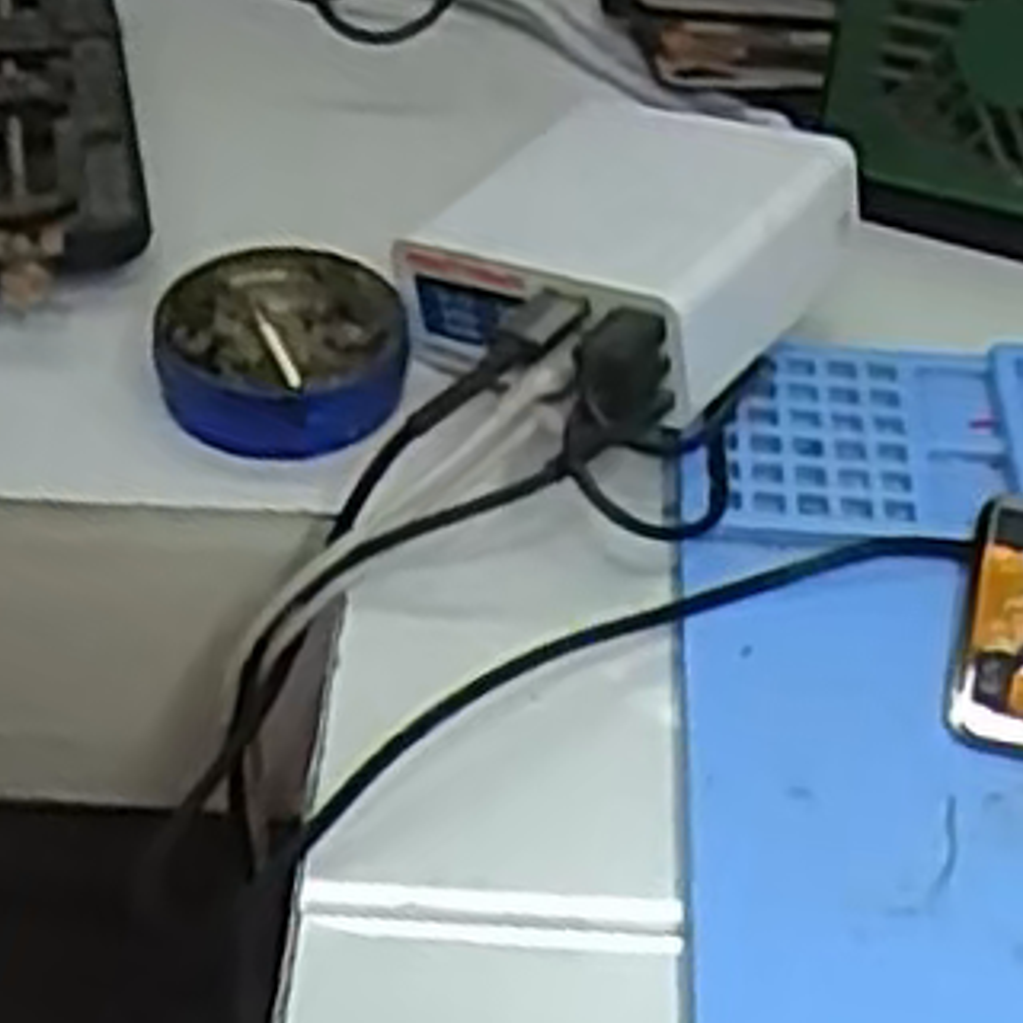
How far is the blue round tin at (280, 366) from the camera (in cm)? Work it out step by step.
Opposite edges: (151, 353), (410, 353)
True span ≈ 6.5 cm
Span in pixels = 410 − 151 = 259 px
Focal length ≈ 1960 px
Distance from the camera = focal length × true span ÷ span in pixels = 1960 × 6.5 ÷ 259 = 49.2 cm
